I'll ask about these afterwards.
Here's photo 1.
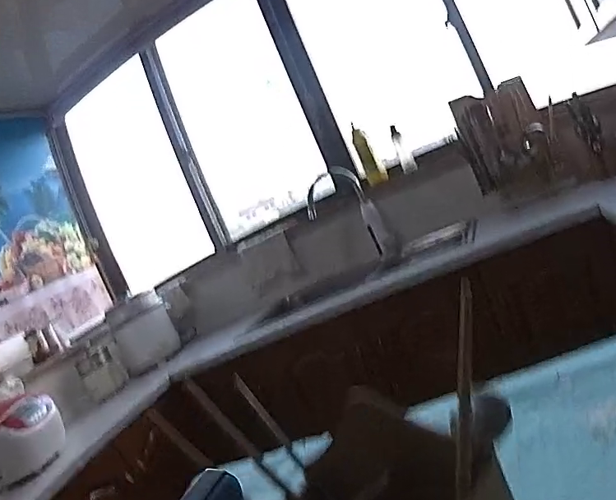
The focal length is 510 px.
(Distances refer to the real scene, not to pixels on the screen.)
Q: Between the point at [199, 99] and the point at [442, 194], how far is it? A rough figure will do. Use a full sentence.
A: Measured in 3D, the distance from the point at [442, 194] to the point at [199, 99] is 1.3 meters.
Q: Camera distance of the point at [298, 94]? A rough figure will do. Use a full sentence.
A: In this image, the depth of the point at [298, 94] is roughly 2.1 meters.
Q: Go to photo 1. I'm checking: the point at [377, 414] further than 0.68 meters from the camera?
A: No.
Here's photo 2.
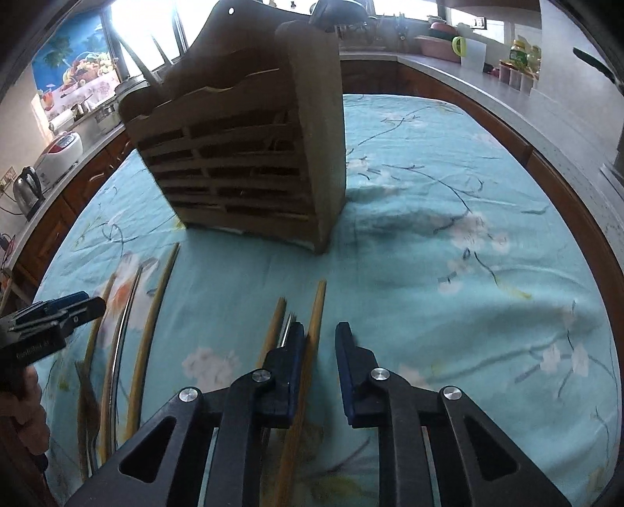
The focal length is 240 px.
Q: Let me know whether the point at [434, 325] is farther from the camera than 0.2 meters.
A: No.
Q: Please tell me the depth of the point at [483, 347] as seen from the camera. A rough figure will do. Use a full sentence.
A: The distance from the camera to the point at [483, 347] is 0.1 meters.
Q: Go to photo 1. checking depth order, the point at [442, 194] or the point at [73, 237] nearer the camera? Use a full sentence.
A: Out of the point at [442, 194] and the point at [73, 237], closest to the camera is the point at [442, 194].
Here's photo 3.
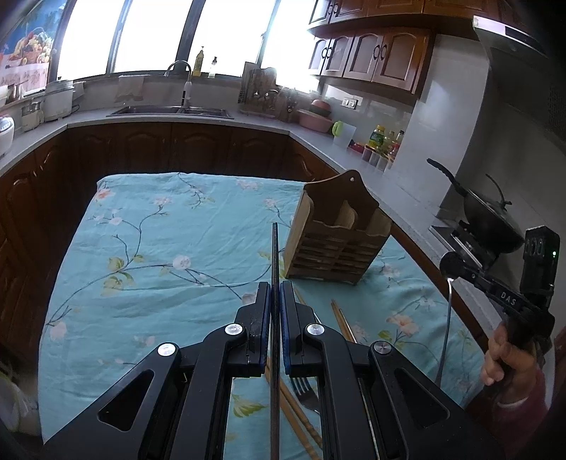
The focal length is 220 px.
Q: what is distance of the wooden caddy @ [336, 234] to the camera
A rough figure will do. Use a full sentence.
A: From the viewpoint of this photo, the wooden caddy @ [336, 234] is 0.3 meters away.
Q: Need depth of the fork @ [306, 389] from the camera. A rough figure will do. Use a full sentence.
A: The estimated depth of the fork @ [306, 389] from the camera is 0.2 meters.
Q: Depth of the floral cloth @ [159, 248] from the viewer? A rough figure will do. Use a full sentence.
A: The floral cloth @ [159, 248] appears at a camera distance of 0.4 meters.
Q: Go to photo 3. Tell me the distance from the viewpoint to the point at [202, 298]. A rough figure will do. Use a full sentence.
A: In camera coordinates, the point at [202, 298] has a depth of 0.3 meters.
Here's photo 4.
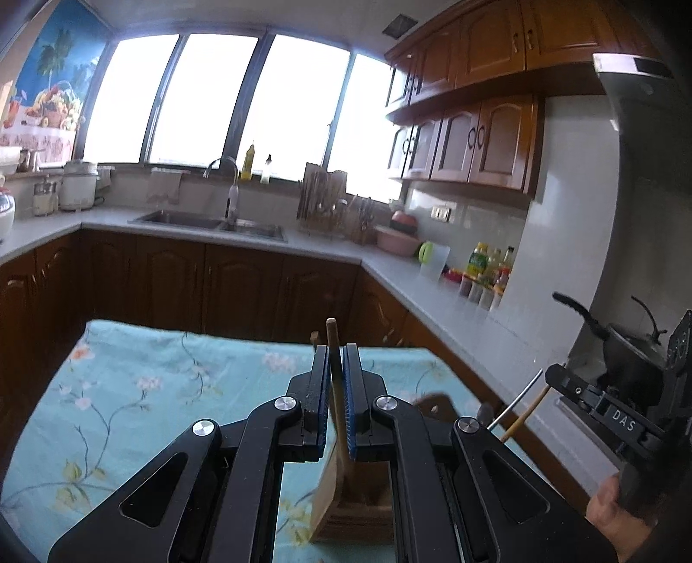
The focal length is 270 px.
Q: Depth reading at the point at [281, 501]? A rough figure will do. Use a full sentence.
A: The z-distance from the camera to the point at [281, 501] is 0.2 meters.
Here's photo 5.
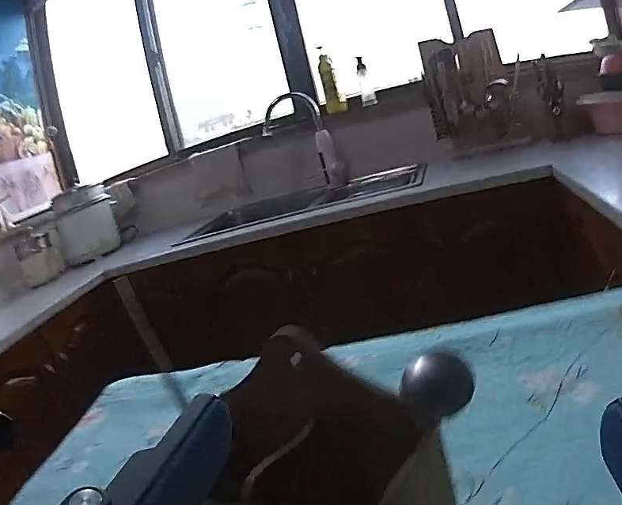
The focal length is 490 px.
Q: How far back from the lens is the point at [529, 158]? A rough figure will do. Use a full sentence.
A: The estimated depth of the point at [529, 158] from the camera is 1.3 meters.
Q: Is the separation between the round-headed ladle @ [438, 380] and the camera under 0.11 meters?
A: No.
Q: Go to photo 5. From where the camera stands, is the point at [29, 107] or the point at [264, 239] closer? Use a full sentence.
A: Looking at the point at [29, 107] and the point at [264, 239], what sits nearer the lens is the point at [264, 239].
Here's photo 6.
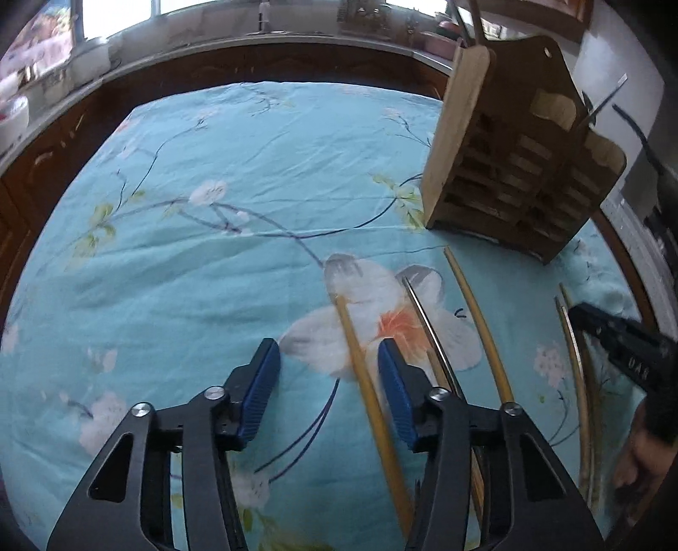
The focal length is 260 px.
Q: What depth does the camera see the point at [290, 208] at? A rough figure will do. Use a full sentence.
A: The photo places the point at [290, 208] at a depth of 0.2 meters.
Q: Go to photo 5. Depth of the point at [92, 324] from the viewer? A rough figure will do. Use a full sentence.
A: The point at [92, 324] lies at roughly 1.4 meters from the camera.
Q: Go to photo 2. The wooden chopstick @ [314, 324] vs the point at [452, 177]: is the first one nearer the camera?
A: Yes.
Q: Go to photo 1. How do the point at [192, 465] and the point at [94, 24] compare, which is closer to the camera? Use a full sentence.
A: Of the point at [192, 465] and the point at [94, 24], the shallower in depth is the point at [192, 465].
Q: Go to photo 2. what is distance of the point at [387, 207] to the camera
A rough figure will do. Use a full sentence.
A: The z-distance from the camera to the point at [387, 207] is 0.2 meters.
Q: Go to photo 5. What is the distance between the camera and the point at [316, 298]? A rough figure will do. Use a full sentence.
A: Measured from the camera, the point at [316, 298] is 1.4 meters away.
